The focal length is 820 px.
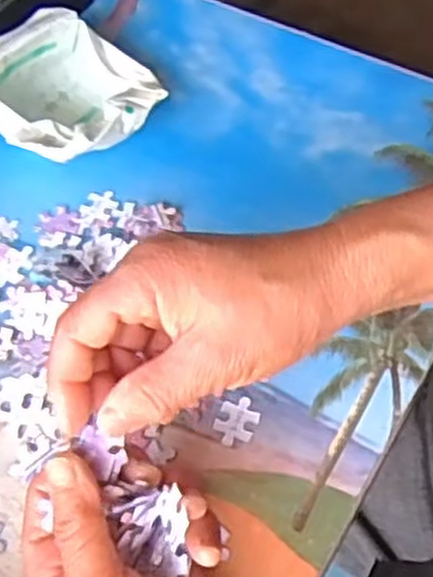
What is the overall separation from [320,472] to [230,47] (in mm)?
304

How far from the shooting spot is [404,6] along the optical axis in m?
1.28

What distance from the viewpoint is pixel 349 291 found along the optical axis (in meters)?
0.32

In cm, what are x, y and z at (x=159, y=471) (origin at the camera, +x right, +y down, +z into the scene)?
(-2.4, 7.6, 34.5)

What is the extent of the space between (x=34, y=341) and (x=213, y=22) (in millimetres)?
275

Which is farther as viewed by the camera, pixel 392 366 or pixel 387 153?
pixel 387 153

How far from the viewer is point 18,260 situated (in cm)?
47.0

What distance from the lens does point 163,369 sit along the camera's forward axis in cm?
32.1

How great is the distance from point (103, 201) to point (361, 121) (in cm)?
17.2

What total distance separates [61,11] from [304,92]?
0.17 metres

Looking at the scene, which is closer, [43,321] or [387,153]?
[43,321]

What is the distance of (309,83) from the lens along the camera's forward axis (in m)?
0.54

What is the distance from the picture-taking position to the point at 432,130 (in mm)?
512

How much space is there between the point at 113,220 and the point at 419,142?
196mm

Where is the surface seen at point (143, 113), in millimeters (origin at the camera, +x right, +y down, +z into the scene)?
(-44, -106, 488)

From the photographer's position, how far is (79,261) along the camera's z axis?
46.2cm

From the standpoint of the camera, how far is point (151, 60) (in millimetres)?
559

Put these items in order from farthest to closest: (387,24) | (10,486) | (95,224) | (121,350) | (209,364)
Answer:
(387,24) → (95,224) → (10,486) → (121,350) → (209,364)

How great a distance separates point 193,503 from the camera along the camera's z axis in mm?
336

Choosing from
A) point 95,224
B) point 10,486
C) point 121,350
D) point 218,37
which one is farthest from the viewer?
point 218,37

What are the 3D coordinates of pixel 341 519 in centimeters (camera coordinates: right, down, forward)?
(5.9, 10.8, 39.2)

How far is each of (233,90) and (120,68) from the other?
76mm

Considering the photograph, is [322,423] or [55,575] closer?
[55,575]
